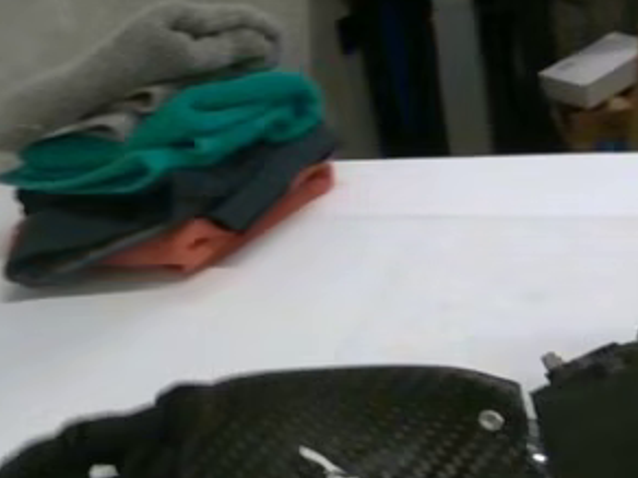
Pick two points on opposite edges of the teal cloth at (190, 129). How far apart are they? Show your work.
Actual size ≈ 24.6 cm
Endpoints: (19, 187), (316, 88)
Apparent size = √((316 - 19)² + (187 - 88)²) = 313 px
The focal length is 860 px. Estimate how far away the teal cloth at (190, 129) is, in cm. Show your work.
Distance = focal length · actual size / apparent size = 860 · 24.6 / 313 = 67.6 cm
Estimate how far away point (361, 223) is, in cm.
68.1
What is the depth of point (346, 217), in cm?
70.0
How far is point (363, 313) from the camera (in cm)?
55.0
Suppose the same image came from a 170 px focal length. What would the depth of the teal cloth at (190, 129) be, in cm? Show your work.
Distance = focal length · actual size / apparent size = 170 · 24.6 / 313 = 13.4 cm
